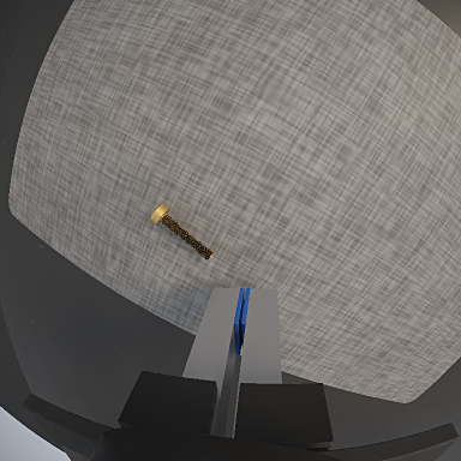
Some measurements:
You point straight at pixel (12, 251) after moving 20.4 centimeters left and 1.2 centimeters up.
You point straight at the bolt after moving 3.7 centimeters left and 3.7 centimeters up.
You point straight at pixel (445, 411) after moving 22.1 centimeters right and 19.2 centimeters down.
